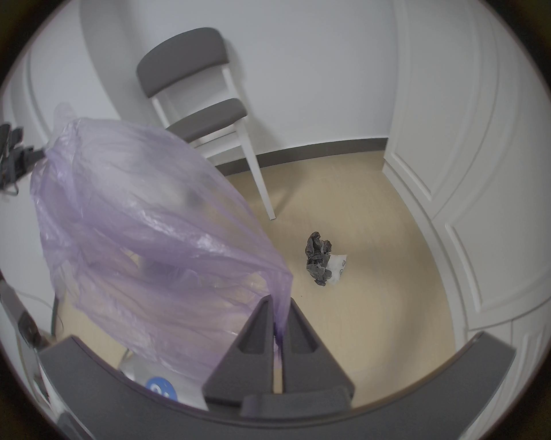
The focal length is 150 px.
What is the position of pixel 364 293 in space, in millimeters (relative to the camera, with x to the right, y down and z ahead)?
(284, 233, 399)

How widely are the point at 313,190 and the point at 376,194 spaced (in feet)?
0.991

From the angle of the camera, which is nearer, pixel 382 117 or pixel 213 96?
pixel 213 96

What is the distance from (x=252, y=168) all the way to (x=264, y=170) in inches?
17.71

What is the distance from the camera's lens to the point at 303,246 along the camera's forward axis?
1.769ft

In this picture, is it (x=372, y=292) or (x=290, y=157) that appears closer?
(x=372, y=292)

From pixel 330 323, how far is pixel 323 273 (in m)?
0.167

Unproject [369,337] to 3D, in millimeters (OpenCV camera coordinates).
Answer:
(278, 346, 321)

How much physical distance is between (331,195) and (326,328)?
53.2 cm

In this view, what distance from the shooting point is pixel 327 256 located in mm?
360

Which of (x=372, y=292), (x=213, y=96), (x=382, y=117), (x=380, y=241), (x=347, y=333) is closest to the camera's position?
(x=347, y=333)

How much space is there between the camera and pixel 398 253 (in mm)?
438

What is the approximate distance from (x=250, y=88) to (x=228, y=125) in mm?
448

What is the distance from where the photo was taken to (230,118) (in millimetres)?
289

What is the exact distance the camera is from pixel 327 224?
1.877 ft

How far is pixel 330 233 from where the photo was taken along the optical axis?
1.793 feet

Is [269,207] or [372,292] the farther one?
[269,207]

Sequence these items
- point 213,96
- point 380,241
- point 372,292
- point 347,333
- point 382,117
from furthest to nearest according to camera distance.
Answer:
point 382,117 > point 213,96 > point 380,241 > point 372,292 > point 347,333

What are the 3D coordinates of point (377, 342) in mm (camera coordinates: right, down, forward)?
(301, 361, 304)

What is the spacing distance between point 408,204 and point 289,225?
21.13 inches

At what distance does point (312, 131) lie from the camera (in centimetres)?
72.1

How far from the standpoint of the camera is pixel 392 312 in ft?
1.116

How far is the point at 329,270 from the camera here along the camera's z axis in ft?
1.286
